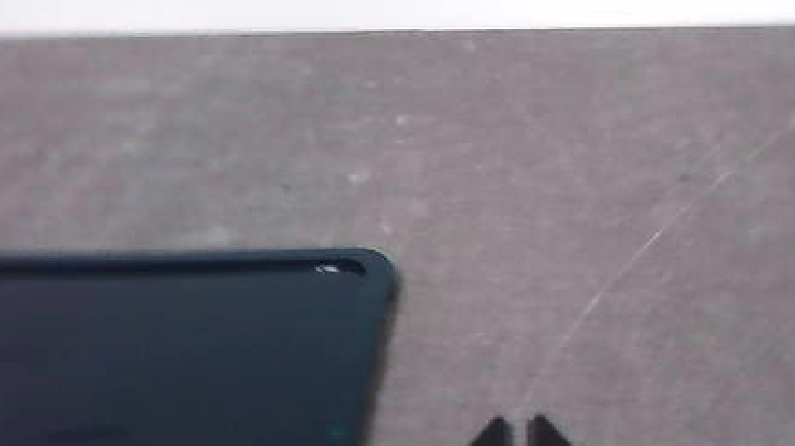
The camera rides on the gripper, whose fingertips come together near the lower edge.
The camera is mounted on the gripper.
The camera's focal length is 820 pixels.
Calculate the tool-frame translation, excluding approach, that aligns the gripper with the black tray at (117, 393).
Left: 6.0 in, down: 3.8 in.
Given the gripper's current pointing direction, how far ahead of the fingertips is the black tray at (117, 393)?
~6.7 in.
